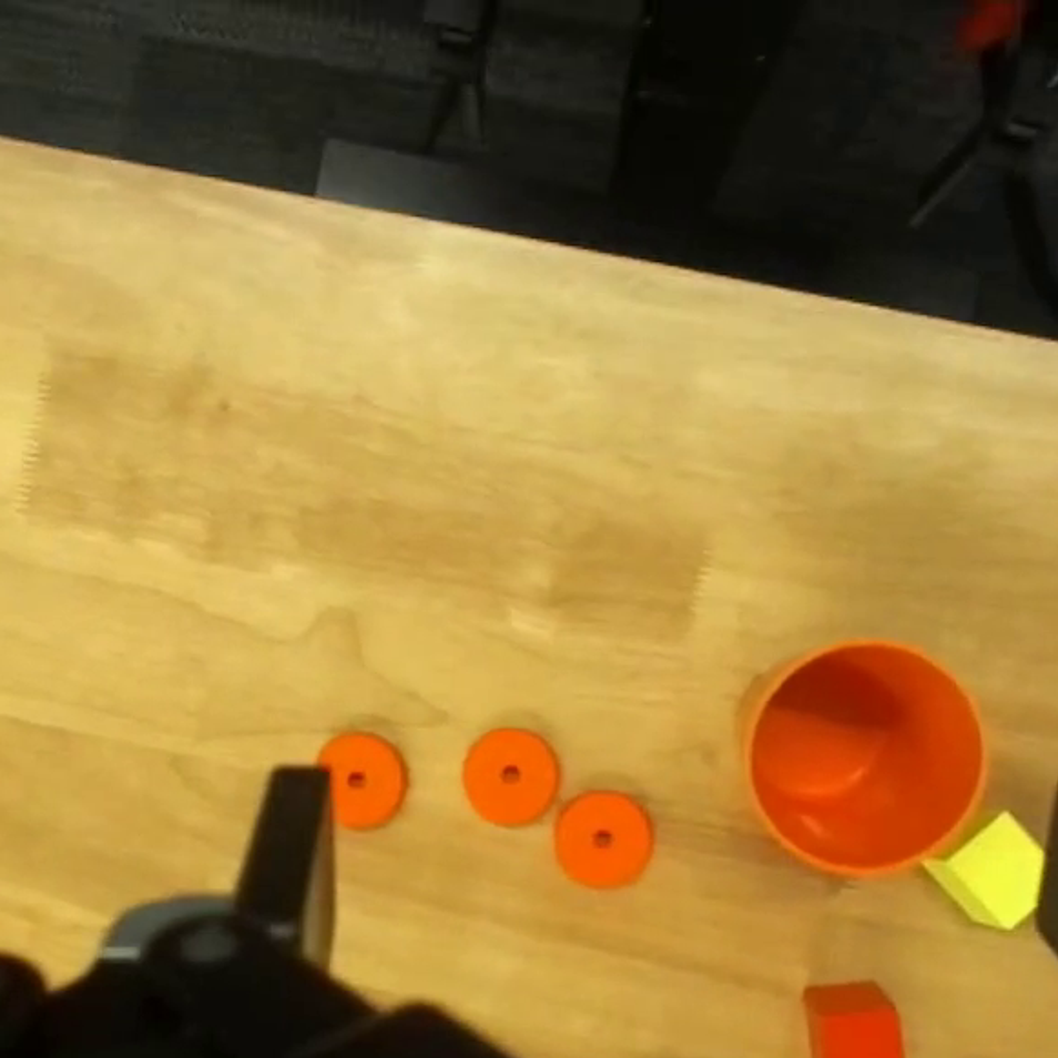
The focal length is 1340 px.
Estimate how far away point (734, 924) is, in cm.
52.3
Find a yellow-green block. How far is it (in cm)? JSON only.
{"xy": [993, 867], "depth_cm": 48.8}
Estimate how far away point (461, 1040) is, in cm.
9.5
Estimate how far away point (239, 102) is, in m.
1.269
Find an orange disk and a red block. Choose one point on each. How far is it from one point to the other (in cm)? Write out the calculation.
Orange disk: at (508, 762), depth ≈ 51.5 cm
Red block: at (847, 1007), depth ≈ 49.5 cm
Offset in the image plane ≈ 15.3 cm
Depth offset = 51.5 − 49.5 = 2.0 cm
Straight-line distance = √(offset in the image plane² + depth offset²) = √(15.3² + 2.0²) = 15.4 cm
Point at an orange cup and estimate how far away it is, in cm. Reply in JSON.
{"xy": [864, 752], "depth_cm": 50.8}
